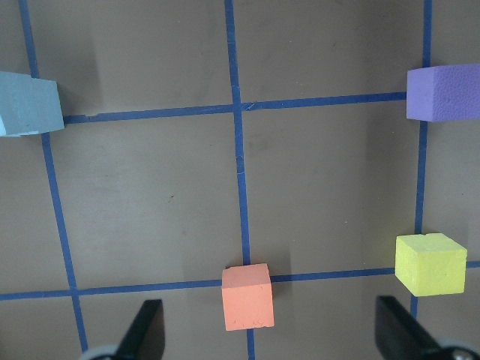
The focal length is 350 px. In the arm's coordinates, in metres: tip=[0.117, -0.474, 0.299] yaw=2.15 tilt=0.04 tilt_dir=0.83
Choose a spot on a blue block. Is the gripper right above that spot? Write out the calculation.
Blue block: at (26, 105)
Where the gripper would land: (248, 188)
Error right in the picture: about -0.234 m
Error up in the picture: about 0.109 m
Picture right, in the arm's axes = (cos(yaw), sin(yaw)) = (cos(2.15), sin(2.15)) = (-0.547, 0.837)
Picture up, in the arm's axes = (-sin(yaw), cos(yaw)) = (-0.837, -0.547)
Move = error right * picture right + error up * picture up = -0.234 * (-0.547, 0.837) + 0.109 * (-0.837, -0.547) = (0.037, -0.255) m
Goal = tip + move = (0.117, -0.474) + (0.037, -0.255) = (0.154, -0.729) m
Length of the move = sqrt(0.037^2 + (-0.255)^2) = 0.258 m
Lined up (within 0.02 m)? 0.258 >= 0.02, so no
